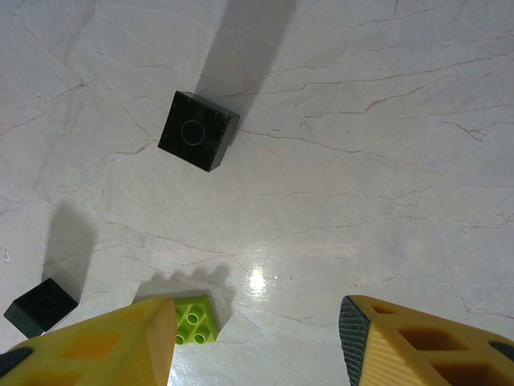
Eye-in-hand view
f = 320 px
**When laying out callouts, which side of the lime green lego at pixel (197, 325), left or right, is nearer the gripper?**
right

**Treating the image as a 2D array with row 0 at the bottom, is the square black brick at pixel (198, 132) in a lower-numbered row than the lime green lego at pixel (197, 325)?**
no

